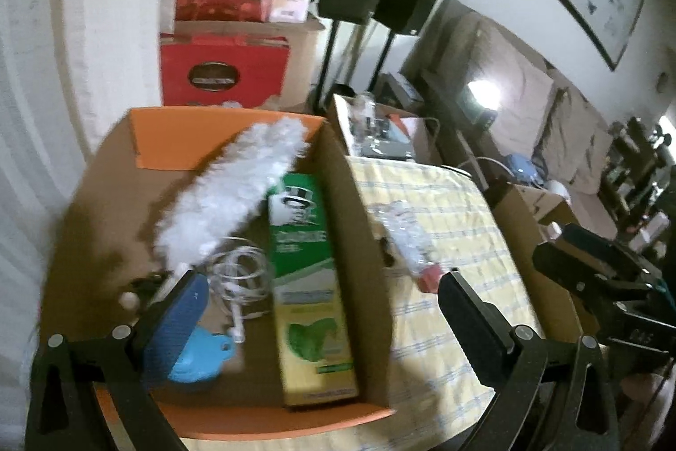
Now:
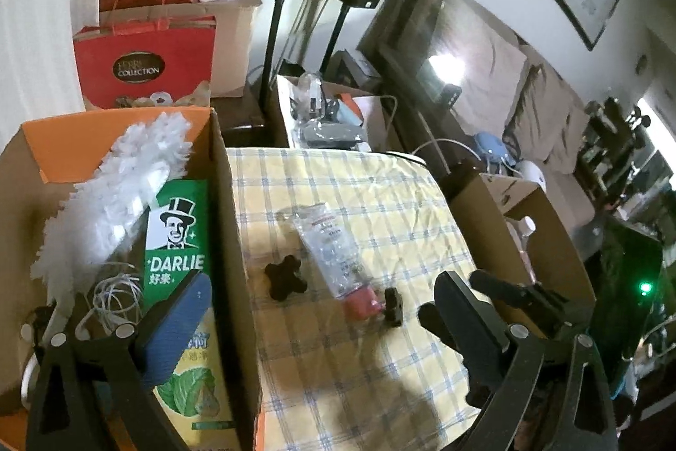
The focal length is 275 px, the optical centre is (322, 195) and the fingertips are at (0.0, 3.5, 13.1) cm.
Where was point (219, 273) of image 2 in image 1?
[337, 246]
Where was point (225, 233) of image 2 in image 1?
[344, 214]
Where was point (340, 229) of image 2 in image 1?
[416, 221]
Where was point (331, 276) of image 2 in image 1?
[411, 256]
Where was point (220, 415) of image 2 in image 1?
[343, 358]
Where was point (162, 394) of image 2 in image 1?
[291, 344]
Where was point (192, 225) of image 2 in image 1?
[311, 208]
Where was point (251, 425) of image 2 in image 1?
[367, 366]
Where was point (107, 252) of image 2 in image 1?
[231, 227]
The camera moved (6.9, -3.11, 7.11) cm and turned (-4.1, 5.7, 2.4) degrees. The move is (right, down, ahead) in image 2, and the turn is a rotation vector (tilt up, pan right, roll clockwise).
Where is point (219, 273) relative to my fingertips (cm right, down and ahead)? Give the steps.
In image 1: (337, 246)
Lens distortion: too large to triangulate
Estimated depth ≈ 20.5 cm
Right of the camera ≈ -8.3 cm
Down from the camera ≈ 6.3 cm
From the fingertips = (right, down, depth) - fingertips = (-8.3, 6.3, 20.5) - (0.0, 3.5, 13.1) = (-8.3, 2.8, 7.4) cm
If I closed now, would that point be between the fingertips? no
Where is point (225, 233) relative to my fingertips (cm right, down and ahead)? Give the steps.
In image 1: (344, 214)
Lens distortion: small
Without the rotation = (344, 214) rotated by (4.1, -5.7, -2.4) degrees = (317, 194)
Shift in x = 317 - 225 = 92 px
Pixels from centre = 317 - 322 = -5 px
Depth = (focal length × move right - pixels from centre × move ahead) / shift = (275 × 6.9 - (-5) × 7.11) / 92 = (1897.5 - (-35.55)) / 92 = 1933.05 / 92 = 21.0 cm
Right of the camera ≈ -7.8 cm
Down from the camera ≈ 3.0 cm
From the fingertips = (right, down, depth) - fingertips = (-7.8, 3.0, 21.0) - (0.0, 3.5, 13.1) = (-7.8, -0.5, 7.9) cm
If I closed now, would that point be between the fingertips? no
